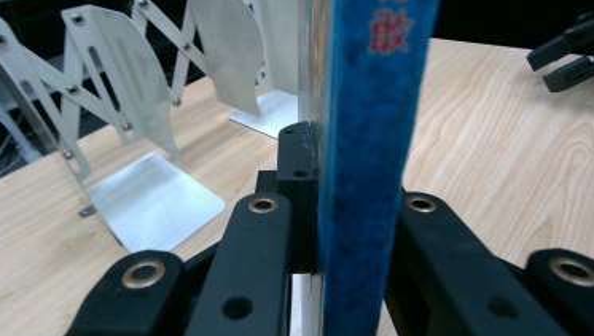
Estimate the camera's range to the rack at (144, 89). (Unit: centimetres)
31.3 cm
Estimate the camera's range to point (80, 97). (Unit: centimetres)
31.0 cm
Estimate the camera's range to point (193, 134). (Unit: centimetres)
40.8 cm
